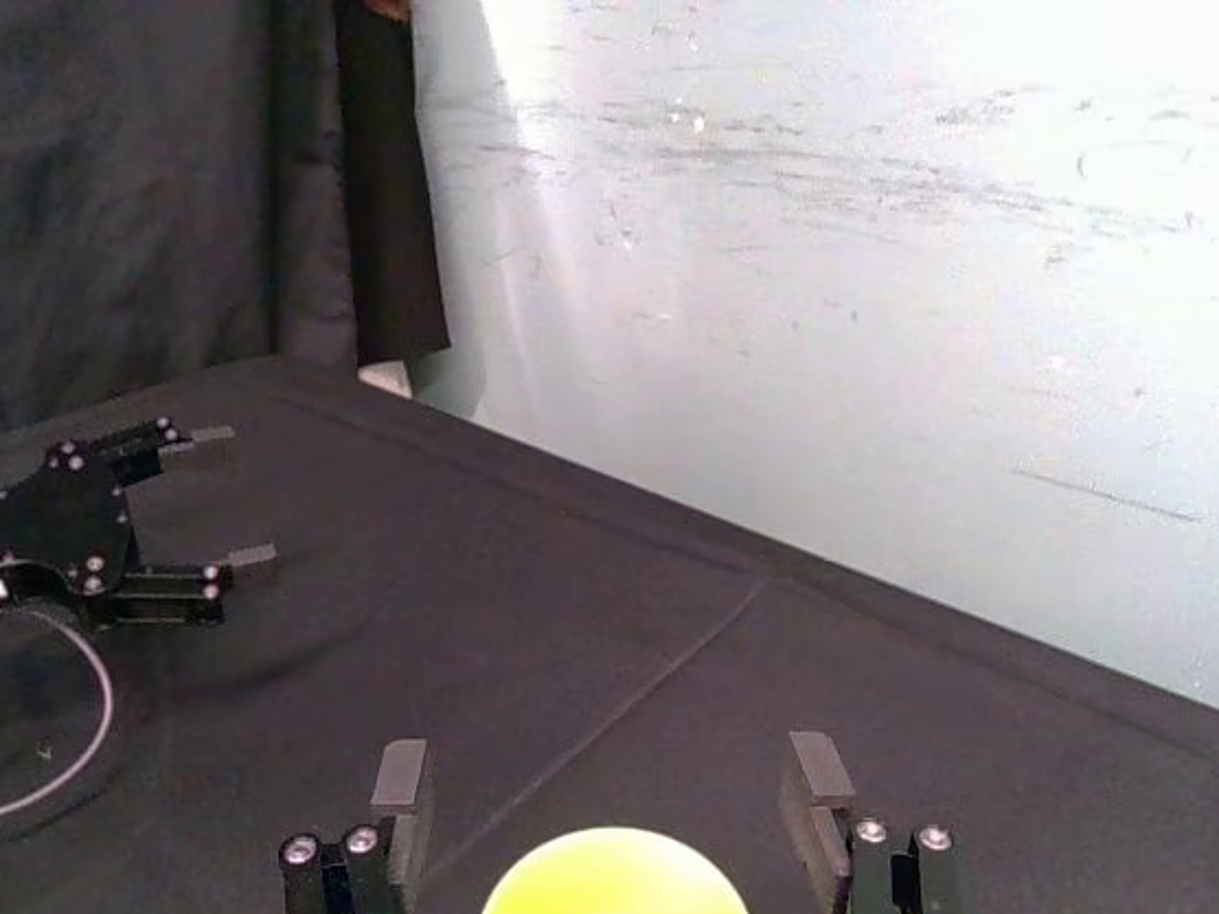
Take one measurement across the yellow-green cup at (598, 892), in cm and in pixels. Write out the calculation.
Real size ≈ 5.8 cm
Endpoints: (489, 897), (732, 887)
Size in pixels = √((732 − 489)² + (897 − 887)²) = 243 px
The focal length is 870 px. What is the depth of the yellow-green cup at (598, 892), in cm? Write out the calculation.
Depth = focal length × real size ÷ size in pixels = 870 × 5.8 ÷ 243 = 20.8 cm
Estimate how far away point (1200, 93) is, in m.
0.49
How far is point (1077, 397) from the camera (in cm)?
59.9
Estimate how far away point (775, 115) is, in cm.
67.5
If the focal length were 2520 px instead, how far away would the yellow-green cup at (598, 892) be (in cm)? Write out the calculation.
Depth = focal length × real size ÷ size in pixels = 2520 × 5.8 ÷ 243 = 60.1 cm
